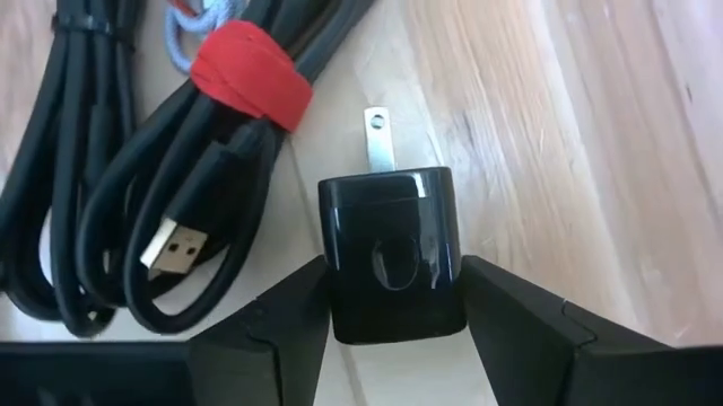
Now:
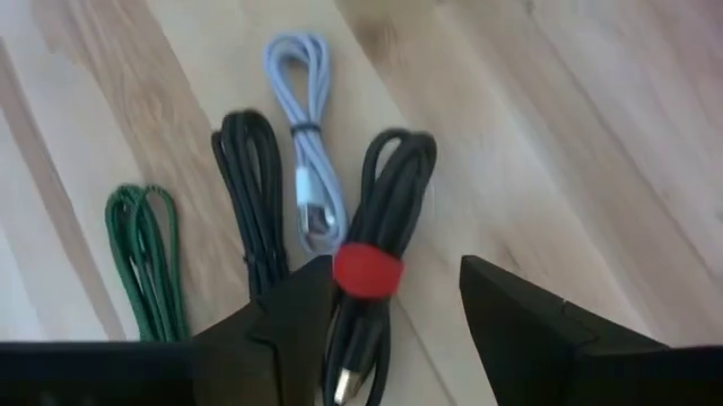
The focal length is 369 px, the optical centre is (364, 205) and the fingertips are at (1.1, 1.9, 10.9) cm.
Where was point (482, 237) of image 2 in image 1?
[436, 96]
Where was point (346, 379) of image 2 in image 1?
[167, 234]
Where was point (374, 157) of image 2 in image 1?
out of view
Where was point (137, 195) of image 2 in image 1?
out of view
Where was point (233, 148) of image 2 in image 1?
out of view
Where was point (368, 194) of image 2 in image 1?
out of view
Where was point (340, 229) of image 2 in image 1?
[220, 15]
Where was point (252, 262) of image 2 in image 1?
[64, 23]
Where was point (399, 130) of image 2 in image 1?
out of view
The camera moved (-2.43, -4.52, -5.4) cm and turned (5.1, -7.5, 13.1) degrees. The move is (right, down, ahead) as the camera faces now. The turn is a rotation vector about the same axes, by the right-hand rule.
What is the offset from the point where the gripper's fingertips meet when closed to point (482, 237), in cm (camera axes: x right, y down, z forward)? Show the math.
Same point in image 1: (436, 96)
Lens distortion: small
Corrected for the turn = (436, 96) rotated by (-5.1, 7.5, -13.1) degrees = (461, 109)
Parallax in y = 109 − 237 = -128 px
Pixels from centre = 109 − 205 = -96 px
Depth = (focal length × move down − pixels from centre × move ahead) ÷ parallax = (369 × (-4.52) − (-96) × (-5.4)) ÷ (-128) = (-1667.88 − 518.4) ÷ (-128) = -2186.28 ÷ (-128) = 17.1 cm
Right of the camera = (x − centre x) × depth ÷ focal length = (482 − 364) × 17.1 ÷ 369 = 5.5 cm
Down from the camera = (y − centre y) × depth ÷ focal length = (237 − 205) × 17.1 ÷ 369 = 1.5 cm
Offset = (right, down, depth) − fingertips = (5.5, 1.5, 17.1) − (1.1, 1.9, 10.9) = (4.4, -0.4, 6.2) cm
Between the fingers? no
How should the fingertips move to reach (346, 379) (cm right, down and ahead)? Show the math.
Same point in image 1: (167, 234)
Lens distortion: small
Corrected for the turn = (167, 234) rotated by (-5.1, 7.5, -13.1) degrees = (237, 302)
Parallax in x = 237 − 346 = -109 px
Pixels from centre = 237 − 364 = -127 px
Depth = (focal length × move right − pixels from centre × move ahead) ÷ parallax = (369 × (-2.43) − (-127) × (-5.4)) ÷ (-109) = (-896.67 − 685.8) ÷ (-109) = -1582.47 ÷ (-109) = 14.5 cm
Right of the camera = (x − centre x) × depth ÷ focal length = (346 − 364) × 14.5 ÷ 369 = -0.7 cm
Down from the camera = (y − centre y) × depth ÷ focal length = (379 − 205) × 14.5 ÷ 369 = 6.8 cm
Offset = (right, down, depth) − fingertips = (-0.7, 6.8, 14.5) − (1.1, 1.9, 10.9) = (-1.8, 4.9, 3.6) cm
Between the fingers? no
